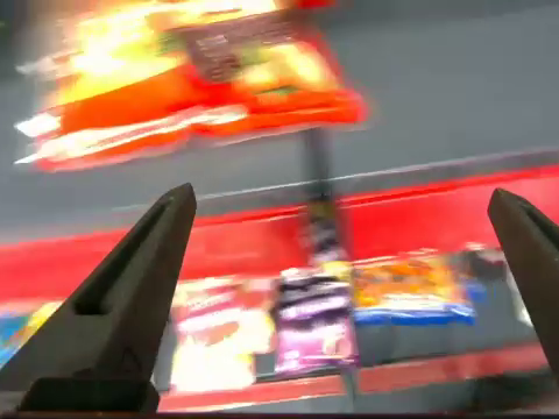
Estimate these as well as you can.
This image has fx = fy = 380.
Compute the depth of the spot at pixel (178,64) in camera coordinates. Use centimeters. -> approximately 22.8 cm
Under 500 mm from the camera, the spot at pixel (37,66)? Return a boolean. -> true
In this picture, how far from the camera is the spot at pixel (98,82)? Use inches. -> approximately 9.3 in
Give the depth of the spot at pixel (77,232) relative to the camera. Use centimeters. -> approximately 20.4 cm
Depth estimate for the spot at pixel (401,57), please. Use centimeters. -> approximately 22.9 cm
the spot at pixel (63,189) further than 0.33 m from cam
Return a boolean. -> false
